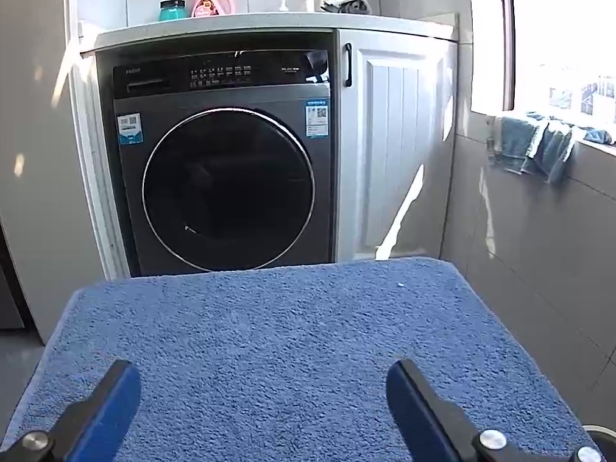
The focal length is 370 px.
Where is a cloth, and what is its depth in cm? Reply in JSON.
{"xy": [531, 141], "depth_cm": 68.0}
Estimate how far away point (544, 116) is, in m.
0.71
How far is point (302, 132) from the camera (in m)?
0.97
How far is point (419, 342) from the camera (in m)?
0.40
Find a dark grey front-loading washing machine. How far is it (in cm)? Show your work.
Pixel: (223, 138)
Edge pixels: (120, 168), (331, 154)
Size in pixels = sqrt((331 - 120)^2 + (168 - 154)^2) = 211 px
True size ≈ 58.9 cm
Distance = focal length * true size / size in pixels = 370 * 58.9 / 211 = 103.3 cm
